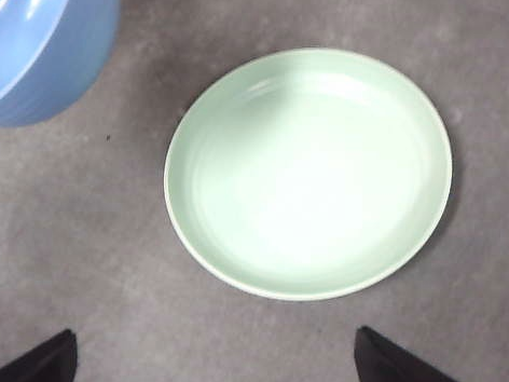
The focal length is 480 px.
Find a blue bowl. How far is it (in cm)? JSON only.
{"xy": [14, 44], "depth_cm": 32.3}
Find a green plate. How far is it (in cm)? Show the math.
Pixel: (308, 169)
Edge pixels: (165, 174), (451, 174)
Span in pixels = 451 − 165 = 286 px
Physical span ≈ 19.7 cm
Distance from the camera = focal length × physical span / span in pixels = 480 × 19.7 / 286 = 33.1 cm
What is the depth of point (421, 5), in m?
0.40
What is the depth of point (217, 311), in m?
0.34
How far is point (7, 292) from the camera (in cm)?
38.5
